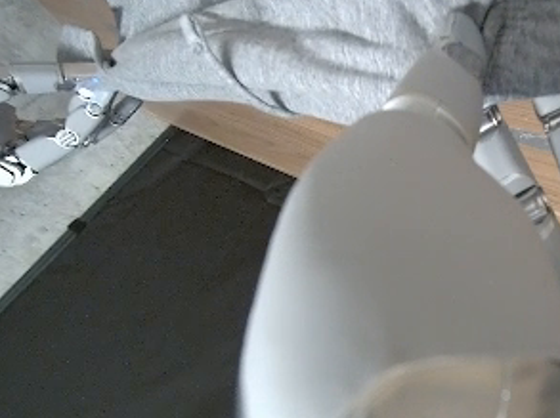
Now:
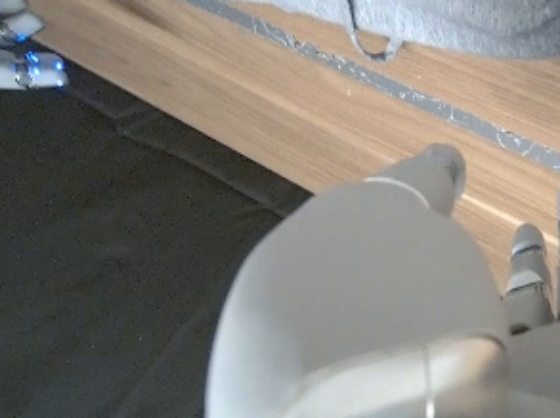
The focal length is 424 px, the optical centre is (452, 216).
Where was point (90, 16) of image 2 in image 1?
[251, 114]
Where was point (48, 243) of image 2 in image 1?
[229, 297]
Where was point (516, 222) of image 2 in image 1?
out of view
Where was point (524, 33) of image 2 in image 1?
moved
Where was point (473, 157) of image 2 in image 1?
out of view
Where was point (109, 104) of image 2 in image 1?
[261, 181]
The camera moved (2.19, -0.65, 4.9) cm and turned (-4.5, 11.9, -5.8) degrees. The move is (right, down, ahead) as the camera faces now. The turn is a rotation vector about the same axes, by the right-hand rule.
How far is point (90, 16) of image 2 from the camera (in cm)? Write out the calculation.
In image 1: (251, 114)
Lens distortion: small, but non-square pixels can throw off triangulation
Estimated depth: about 52.8 cm
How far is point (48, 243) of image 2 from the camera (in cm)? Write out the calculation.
In image 1: (229, 297)
Lens distortion: small, but non-square pixels can throw off triangulation
Estimated depth: about 54.2 cm
